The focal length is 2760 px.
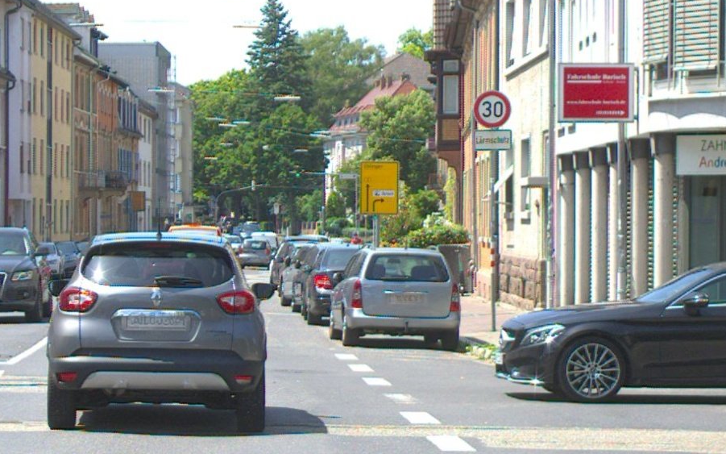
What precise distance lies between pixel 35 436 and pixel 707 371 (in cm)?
909

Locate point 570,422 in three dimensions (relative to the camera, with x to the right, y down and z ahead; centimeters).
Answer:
(172, 161, 2306)

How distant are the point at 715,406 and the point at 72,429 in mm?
6924

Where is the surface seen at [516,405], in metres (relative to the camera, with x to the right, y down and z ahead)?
(1.38, 1.60, 25.05)

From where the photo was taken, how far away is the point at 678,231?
3618cm

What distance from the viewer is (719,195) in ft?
118

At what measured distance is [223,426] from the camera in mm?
21832

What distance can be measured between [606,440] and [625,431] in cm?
89

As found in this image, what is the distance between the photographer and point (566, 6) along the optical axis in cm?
5196

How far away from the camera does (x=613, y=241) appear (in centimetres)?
4604

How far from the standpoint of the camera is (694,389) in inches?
1114

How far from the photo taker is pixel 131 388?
2126cm

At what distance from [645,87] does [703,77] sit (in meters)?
2.07

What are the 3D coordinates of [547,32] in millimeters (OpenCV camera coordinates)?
(3668, -3839, 55500)

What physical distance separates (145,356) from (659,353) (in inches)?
299

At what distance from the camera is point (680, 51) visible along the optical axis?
36.0 meters

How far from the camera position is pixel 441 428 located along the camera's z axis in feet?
72.7
